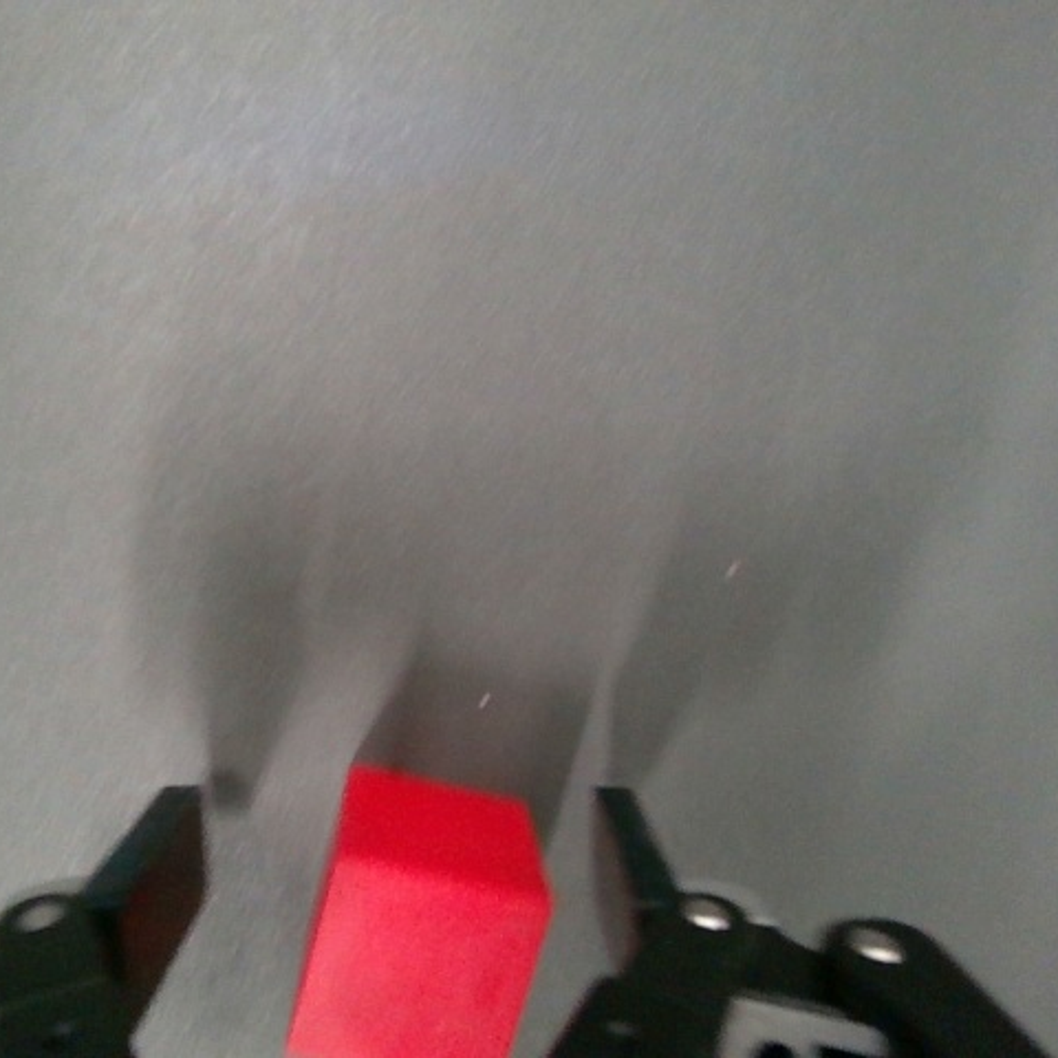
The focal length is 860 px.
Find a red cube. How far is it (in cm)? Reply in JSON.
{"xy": [437, 902], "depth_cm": 12.2}
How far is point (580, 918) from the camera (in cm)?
16.0
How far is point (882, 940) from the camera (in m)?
0.10
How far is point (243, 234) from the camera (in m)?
0.14
